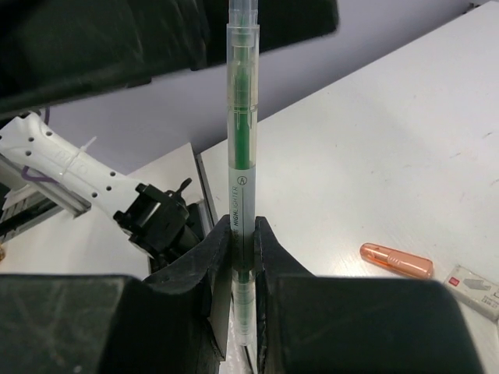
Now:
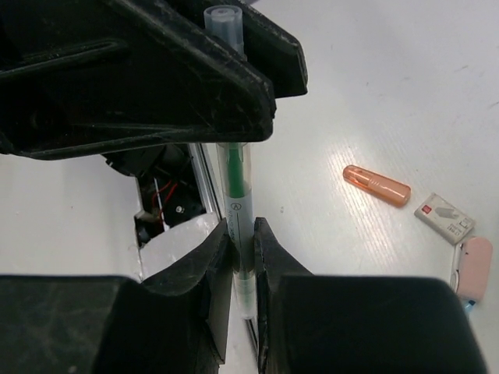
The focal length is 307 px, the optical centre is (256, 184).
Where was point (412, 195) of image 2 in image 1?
[434, 269]
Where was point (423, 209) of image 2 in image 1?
[450, 281]
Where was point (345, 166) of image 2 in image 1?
[361, 244]
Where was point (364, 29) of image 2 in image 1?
[362, 131]
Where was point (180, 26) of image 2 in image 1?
moved
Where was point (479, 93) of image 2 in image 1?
[476, 173]
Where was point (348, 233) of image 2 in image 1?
hidden
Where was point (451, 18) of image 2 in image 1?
[435, 120]
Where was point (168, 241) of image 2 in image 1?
hidden
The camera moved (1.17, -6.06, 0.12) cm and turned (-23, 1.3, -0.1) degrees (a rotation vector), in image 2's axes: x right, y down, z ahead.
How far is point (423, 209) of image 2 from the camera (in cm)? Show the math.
Match in image 1: (450, 281)
Lens distortion: small
With the camera's turn undone = (450, 281) rotated by (23, -1.3, 0.1) degrees = (432, 155)
Parallax in y = 155 − 209 = -54 px
Pixels from centre = 155 − 184 = -29 px
Depth = (focal length × move down − pixels from centre × move ahead) ÷ parallax = (307 × (-6.06) − (-29) × 0.12) ÷ (-54) = (-1860.42 − (-3.48)) ÷ (-54) = -1856.94 ÷ (-54) = 34.4 cm
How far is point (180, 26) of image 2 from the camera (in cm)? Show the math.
Match in image 1: it moved, so can't triangulate
Depth ≈ 6.8 cm
